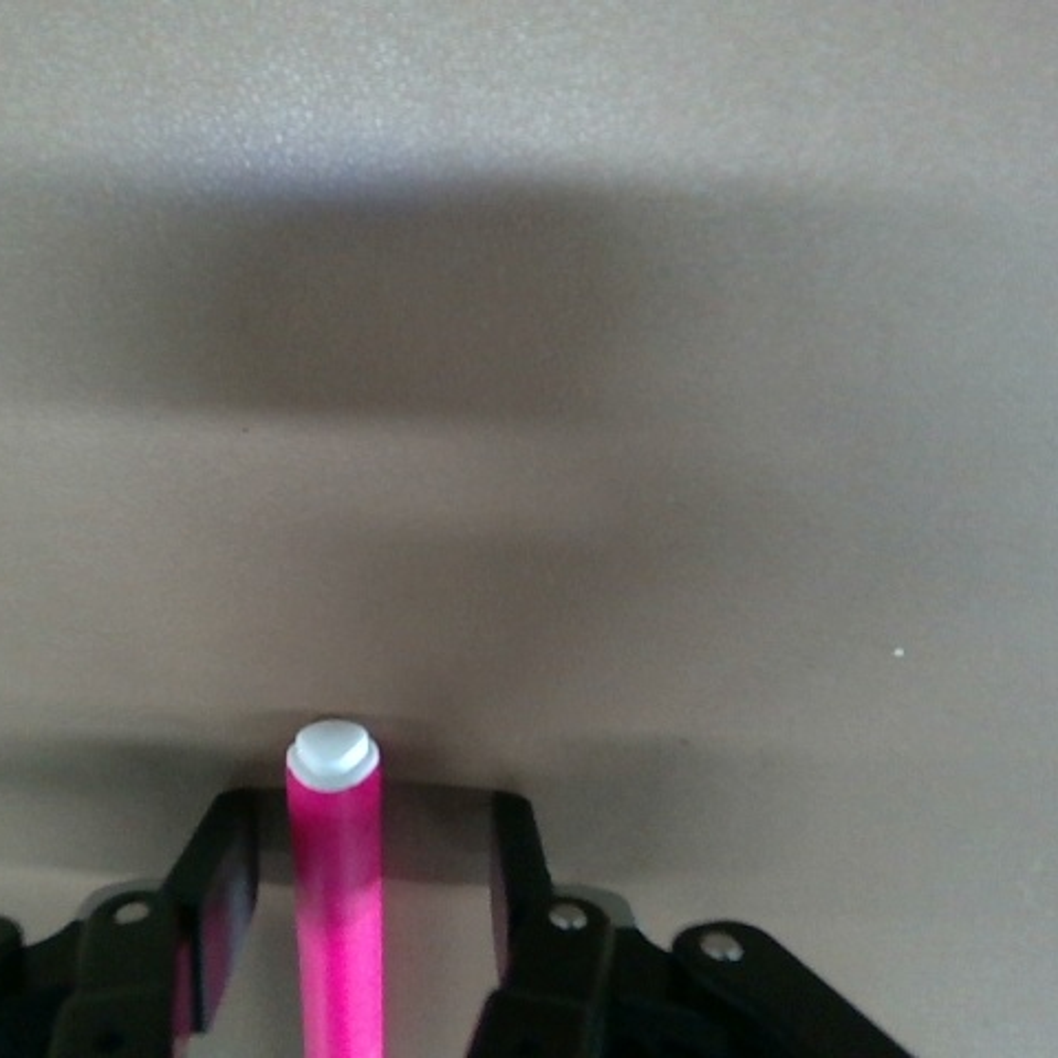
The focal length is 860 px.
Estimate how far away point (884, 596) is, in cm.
14.2
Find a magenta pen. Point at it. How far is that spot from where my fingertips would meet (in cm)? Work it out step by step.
Where the fingertips would meet: pixel (377, 843), depth ≈ 16.4 cm
Magenta pen: pixel (331, 759), depth ≈ 14.2 cm
Forward = object depth - fingertip depth = 14.2 - 16.4 = -2.2 cm
Right of the fingertips ≈ -0.6 cm
Down from the fingertips ≈ -2.2 cm
Straight-line distance = √(forward² + right² + down²) = √((-2.2)² + (-0.6)² + (-2.2)²) = 3.2 cm
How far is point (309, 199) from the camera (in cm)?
12.1
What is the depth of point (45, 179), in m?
0.12
